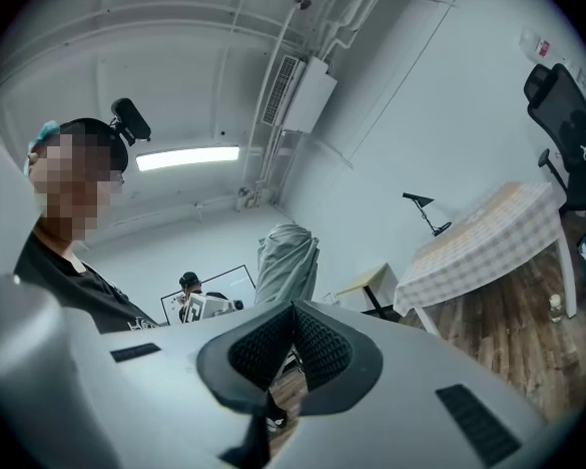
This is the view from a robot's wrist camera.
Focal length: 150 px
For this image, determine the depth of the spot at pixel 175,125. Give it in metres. Approximately 1.442 metres.
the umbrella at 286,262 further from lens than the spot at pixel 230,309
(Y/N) N
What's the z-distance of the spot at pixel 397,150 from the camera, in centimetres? The spot at pixel 397,150 sits about 139.1 centimetres away.
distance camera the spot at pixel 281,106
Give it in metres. It's 1.539 metres away.
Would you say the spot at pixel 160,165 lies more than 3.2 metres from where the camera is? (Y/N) N
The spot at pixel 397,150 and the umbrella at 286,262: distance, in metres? Close to 1.971 metres.
